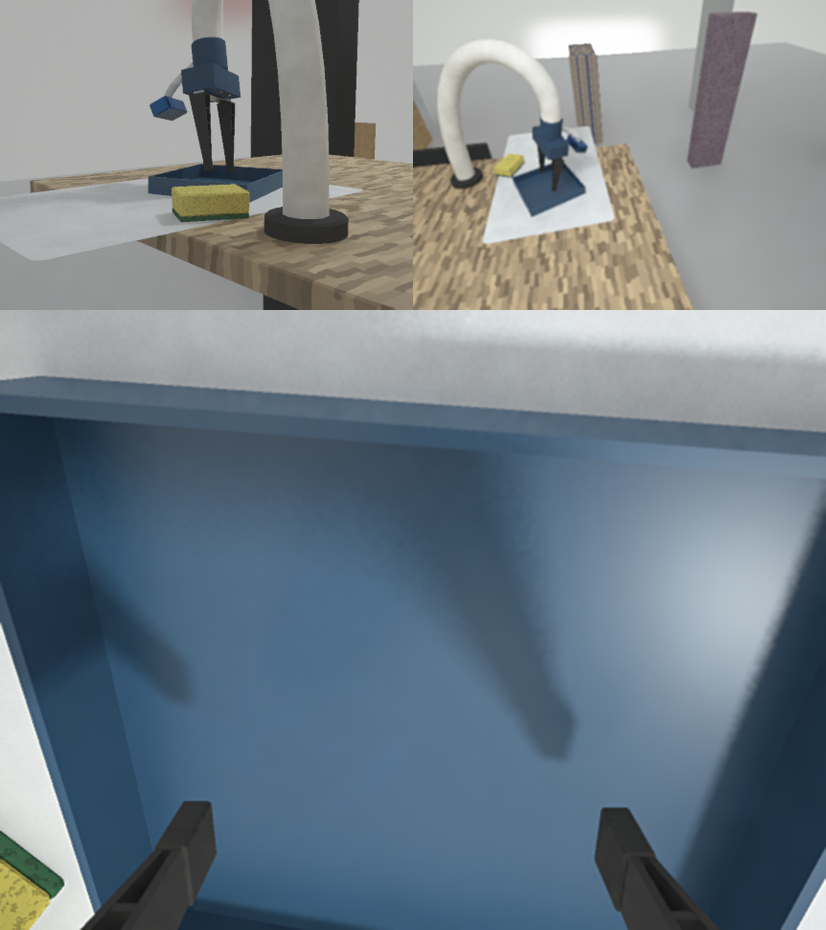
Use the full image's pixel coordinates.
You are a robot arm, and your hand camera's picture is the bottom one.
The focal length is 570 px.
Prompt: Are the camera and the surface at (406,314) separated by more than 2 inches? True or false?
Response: true

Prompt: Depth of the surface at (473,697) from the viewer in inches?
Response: 5.3 inches

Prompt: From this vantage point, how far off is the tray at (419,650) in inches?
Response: 5.1 inches

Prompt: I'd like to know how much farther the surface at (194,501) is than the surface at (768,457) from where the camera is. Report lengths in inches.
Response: 1.6 inches

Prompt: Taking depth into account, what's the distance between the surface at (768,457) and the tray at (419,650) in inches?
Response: 3.0 inches

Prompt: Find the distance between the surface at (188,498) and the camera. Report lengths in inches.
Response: 4.8 inches

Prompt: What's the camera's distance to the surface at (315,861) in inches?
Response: 6.6 inches

